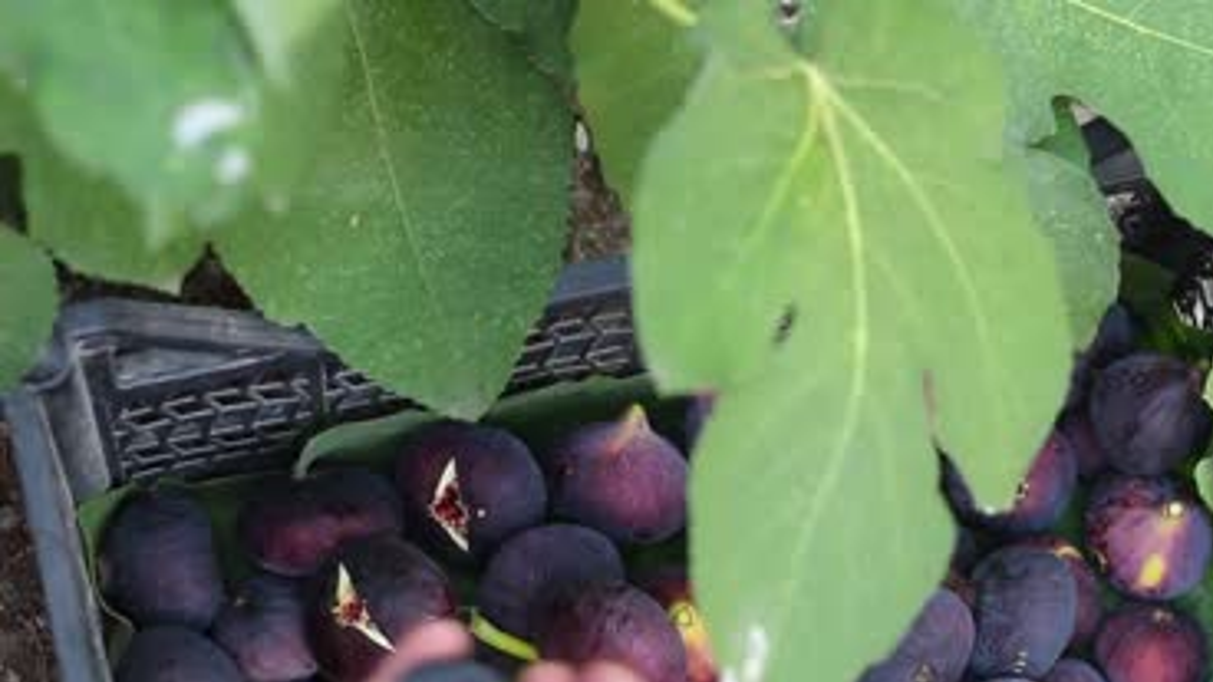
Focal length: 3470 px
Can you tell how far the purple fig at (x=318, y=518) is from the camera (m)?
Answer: 1.25 metres.
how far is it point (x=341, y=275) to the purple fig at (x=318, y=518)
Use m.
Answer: 0.13 metres.
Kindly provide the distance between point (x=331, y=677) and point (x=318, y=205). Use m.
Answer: 0.18 metres.
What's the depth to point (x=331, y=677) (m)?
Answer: 1.24 metres.
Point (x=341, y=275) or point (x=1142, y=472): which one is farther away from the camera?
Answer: Point (x=1142, y=472).
